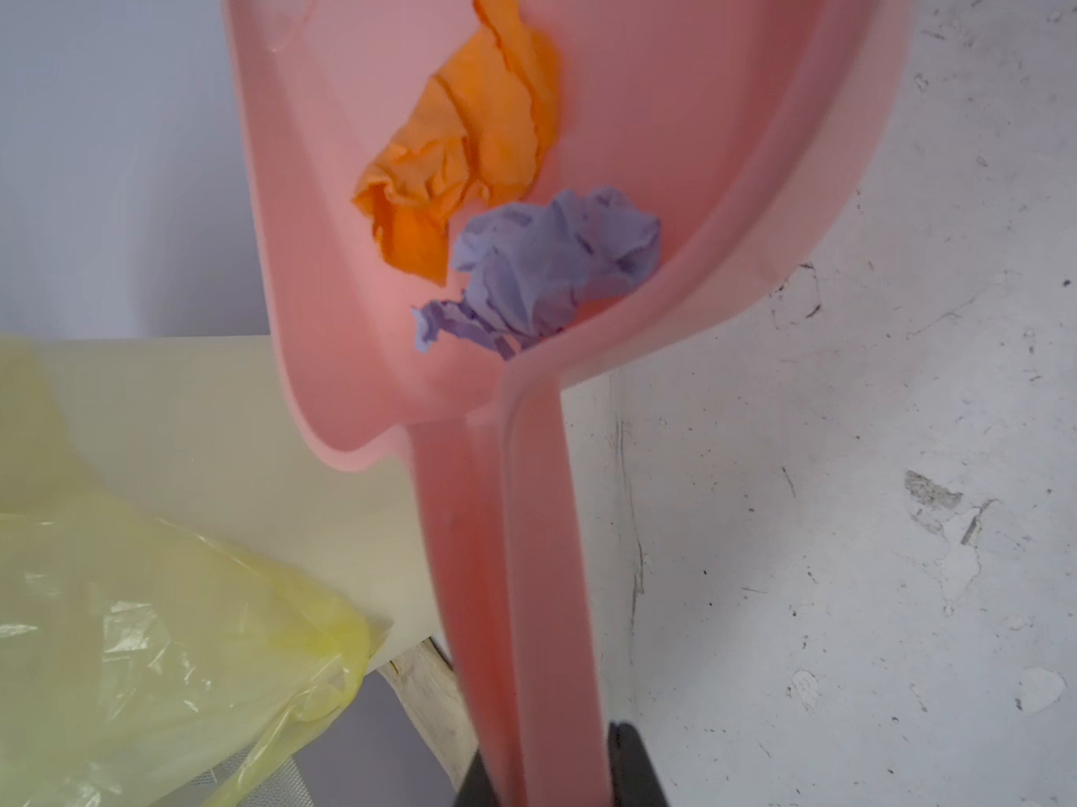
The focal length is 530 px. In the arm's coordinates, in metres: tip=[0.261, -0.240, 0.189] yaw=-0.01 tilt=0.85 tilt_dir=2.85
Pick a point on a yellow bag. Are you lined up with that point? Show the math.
Yellow bag: pixel (105, 648)
Where the gripper would land if lowered straight down: (874, 519)
Gap right in the picture ~ -0.172 m
Gap up in the picture ~ -0.033 m
Picture right, in the arm's axes = (cos(yaw), sin(yaw)) = (cos(-0.01), sin(-0.01)) = (1.000, -0.010)
Picture up, in the arm's axes = (-sin(yaw), cos(yaw)) = (0.010, 1.000)
Move = gap right * picture right + gap up * picture up = -0.172 * (1.000, -0.010) + (-0.033) * (0.010, 1.000) = (-0.172, -0.031) m
Goal = tip + move = (0.261, -0.240) + (-0.172, -0.031) = (0.089, -0.271) m
Length of the move = sqrt((-0.172)**2 + (-0.031)**2) = 0.175 m
Lined up (within 0.02 m)? 0.175 >= 0.02, so no
